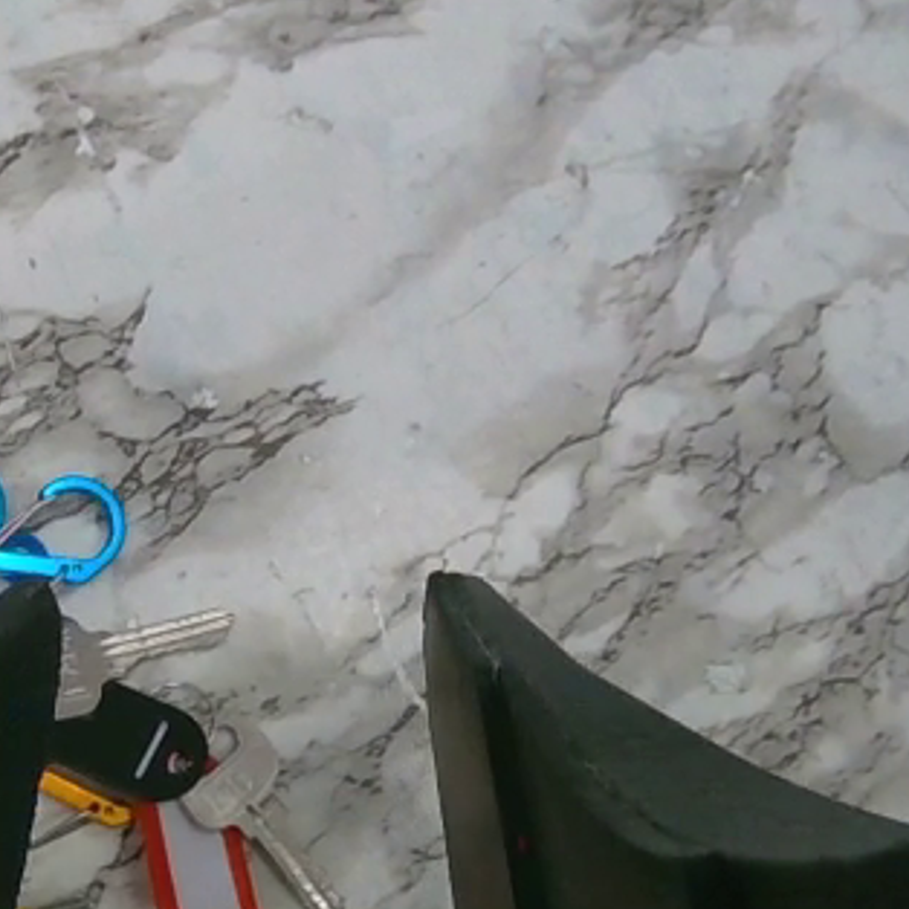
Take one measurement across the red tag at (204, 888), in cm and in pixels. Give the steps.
Physical span ≈ 2.1 cm
Endpoints: (156, 899), (250, 878)
Apparent span = √((250 − 156)² + (899 − 878)²) = 96 px
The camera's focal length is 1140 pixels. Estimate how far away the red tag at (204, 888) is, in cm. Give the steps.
Depth = focal length × physical span / apparent span = 1140 × 2.1 / 96 = 24.9 cm
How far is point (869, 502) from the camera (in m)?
0.311
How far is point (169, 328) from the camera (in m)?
0.282
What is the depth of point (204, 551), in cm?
26.5
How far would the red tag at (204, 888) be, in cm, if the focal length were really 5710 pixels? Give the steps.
Depth = focal length × physical span / apparent span = 5710 × 2.1 / 96 = 124.9 cm
